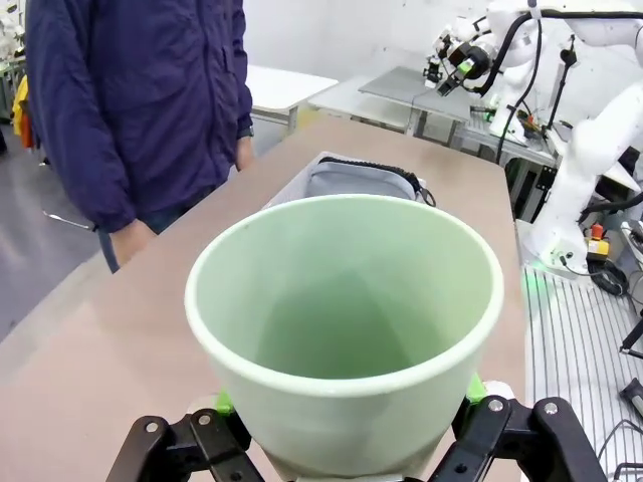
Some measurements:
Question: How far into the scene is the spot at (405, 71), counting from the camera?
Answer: approximately 245.1 centimeters

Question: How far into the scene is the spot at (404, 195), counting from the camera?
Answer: approximately 60.1 centimeters

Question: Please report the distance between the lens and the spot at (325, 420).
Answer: approximately 6.7 centimeters

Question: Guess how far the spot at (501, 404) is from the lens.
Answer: approximately 8.9 centimeters

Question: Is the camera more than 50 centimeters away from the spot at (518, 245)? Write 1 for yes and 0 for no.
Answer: 1

